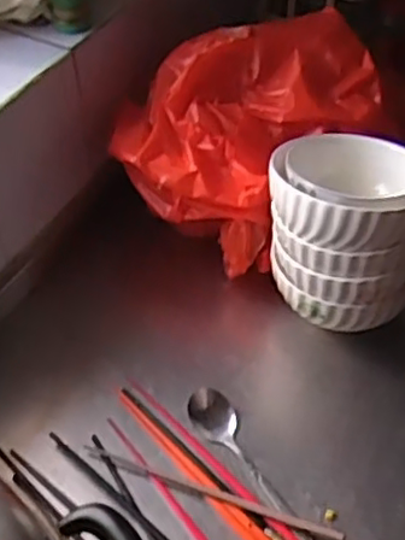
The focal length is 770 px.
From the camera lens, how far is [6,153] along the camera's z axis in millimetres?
728

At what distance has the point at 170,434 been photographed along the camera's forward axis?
70.0 cm

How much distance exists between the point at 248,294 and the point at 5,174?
0.274 meters

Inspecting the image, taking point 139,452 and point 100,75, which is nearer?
point 139,452

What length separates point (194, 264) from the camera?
2.799ft

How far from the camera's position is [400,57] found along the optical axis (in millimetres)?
1035

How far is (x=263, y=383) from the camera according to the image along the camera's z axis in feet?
2.507

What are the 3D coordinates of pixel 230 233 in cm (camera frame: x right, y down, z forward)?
(3.0, -3.7, 78.6)

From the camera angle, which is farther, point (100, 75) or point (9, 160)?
point (100, 75)

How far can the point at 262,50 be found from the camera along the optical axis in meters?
0.828

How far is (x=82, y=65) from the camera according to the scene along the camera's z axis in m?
0.789

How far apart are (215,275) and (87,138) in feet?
0.640

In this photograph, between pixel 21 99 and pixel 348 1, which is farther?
pixel 348 1

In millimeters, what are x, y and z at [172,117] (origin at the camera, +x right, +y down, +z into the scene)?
(-28, -152, 785)

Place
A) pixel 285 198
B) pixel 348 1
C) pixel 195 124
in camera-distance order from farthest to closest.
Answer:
pixel 348 1 > pixel 195 124 > pixel 285 198

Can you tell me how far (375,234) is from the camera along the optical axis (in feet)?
2.118

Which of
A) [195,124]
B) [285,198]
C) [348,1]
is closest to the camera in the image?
[285,198]

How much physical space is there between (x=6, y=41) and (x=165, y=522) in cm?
48.8

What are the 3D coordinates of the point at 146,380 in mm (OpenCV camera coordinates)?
(-54, 108, 761)

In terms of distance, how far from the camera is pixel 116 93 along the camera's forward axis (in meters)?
0.821

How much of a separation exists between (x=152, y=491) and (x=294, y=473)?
126 millimetres

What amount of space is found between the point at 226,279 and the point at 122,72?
242 mm

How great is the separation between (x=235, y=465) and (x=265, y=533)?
0.227ft
